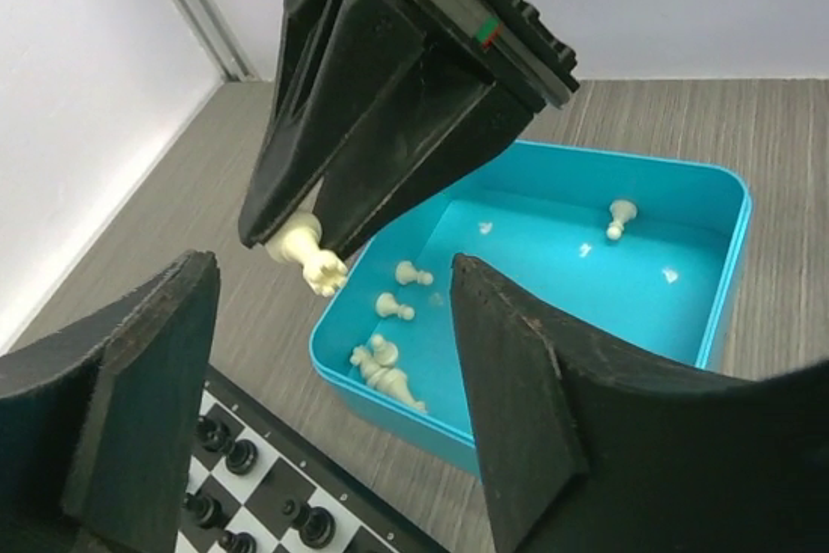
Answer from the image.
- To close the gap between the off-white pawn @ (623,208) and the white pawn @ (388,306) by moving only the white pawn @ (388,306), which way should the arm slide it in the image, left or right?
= right
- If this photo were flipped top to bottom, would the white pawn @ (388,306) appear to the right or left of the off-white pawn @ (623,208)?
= left
